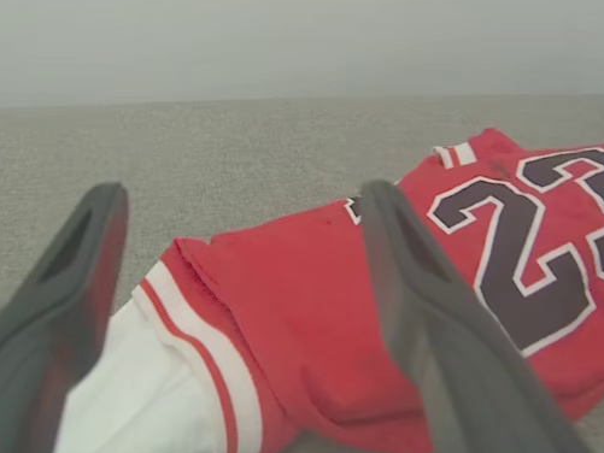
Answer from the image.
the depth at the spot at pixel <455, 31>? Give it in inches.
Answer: ~25.4 in.
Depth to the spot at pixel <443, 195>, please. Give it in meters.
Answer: ~0.275 m.
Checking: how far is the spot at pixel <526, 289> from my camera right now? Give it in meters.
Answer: ~0.244 m.
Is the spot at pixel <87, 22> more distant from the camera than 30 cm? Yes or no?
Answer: Yes.
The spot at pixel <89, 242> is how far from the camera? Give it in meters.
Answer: ~0.088 m.
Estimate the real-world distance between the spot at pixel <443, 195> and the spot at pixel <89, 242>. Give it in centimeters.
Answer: ~21.1 cm.
